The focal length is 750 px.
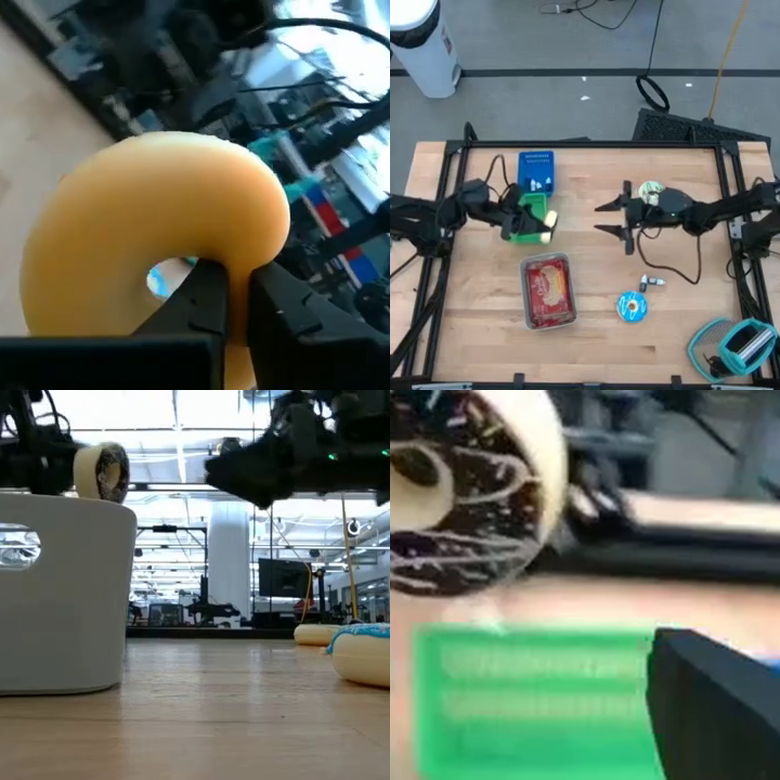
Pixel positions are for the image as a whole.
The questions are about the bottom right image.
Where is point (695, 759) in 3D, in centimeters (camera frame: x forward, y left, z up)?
(9.6, -1.3, -2.1)

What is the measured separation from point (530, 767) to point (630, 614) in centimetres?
18.5

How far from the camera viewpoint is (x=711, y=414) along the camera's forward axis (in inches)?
141.36

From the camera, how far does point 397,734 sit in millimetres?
396

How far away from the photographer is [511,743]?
0.401 m

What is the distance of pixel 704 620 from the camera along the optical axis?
56.0 cm

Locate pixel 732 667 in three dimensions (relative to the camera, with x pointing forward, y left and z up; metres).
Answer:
(0.094, -0.017, -0.009)

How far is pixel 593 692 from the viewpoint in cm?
41.6

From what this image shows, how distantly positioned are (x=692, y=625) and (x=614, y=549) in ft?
0.306

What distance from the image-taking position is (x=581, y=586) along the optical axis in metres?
0.583

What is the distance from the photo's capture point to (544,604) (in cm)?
54.8

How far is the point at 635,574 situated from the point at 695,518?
0.482 ft

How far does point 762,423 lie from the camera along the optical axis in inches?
93.56

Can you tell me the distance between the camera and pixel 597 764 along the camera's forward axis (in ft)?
1.328

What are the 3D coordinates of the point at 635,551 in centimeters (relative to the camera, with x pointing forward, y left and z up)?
(61.6, -3.7, 2.8)
